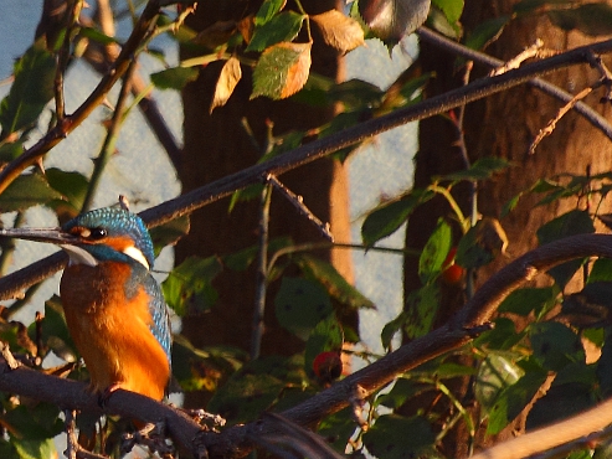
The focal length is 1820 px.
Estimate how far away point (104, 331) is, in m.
1.051
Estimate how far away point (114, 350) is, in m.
1.051
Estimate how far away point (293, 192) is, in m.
1.161
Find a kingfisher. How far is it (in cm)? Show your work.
Location: (113, 299)
Edge pixels: (86, 212), (145, 396)
Size in the image = sqrt((145 - 86)^2 + (396 - 212)^2) = 193 px
Actual size: about 11.3 cm
Depth = focal length * actual size / size in the image = 1820 * 11.3 / 193 = 106.6 cm
